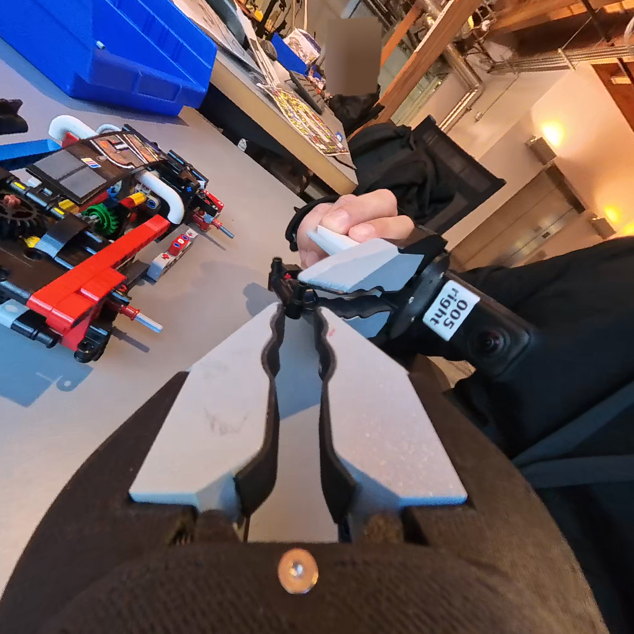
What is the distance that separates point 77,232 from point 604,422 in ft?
1.108

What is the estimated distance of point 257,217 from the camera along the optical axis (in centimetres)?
43.6

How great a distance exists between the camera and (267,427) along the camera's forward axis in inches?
2.99

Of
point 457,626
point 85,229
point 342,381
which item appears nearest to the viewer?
point 457,626

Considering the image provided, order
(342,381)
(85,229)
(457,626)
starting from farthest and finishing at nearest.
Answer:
(85,229)
(342,381)
(457,626)

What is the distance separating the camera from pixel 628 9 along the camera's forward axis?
12.865ft

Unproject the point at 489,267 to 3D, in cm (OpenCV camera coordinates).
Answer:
(22.1, -6.0, 44.5)

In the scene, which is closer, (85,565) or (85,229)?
(85,565)

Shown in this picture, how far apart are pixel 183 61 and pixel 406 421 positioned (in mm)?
569

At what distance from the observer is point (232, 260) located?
1.050 feet

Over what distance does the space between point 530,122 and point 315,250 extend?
6.454 m

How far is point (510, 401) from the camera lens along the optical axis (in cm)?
29.4

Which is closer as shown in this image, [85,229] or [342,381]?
[342,381]

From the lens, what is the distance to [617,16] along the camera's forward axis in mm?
4043

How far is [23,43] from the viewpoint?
12.24 inches

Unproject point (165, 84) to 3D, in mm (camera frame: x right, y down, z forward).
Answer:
(-177, -266, 397)

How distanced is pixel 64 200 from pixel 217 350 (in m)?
0.128

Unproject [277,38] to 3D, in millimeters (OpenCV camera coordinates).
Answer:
(-272, -1838, 2342)

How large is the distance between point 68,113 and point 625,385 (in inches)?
20.12

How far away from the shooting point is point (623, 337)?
273 mm

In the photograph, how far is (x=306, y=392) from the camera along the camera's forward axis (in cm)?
25.8

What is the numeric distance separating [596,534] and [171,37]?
0.668m

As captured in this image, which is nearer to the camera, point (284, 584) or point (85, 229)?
point (284, 584)
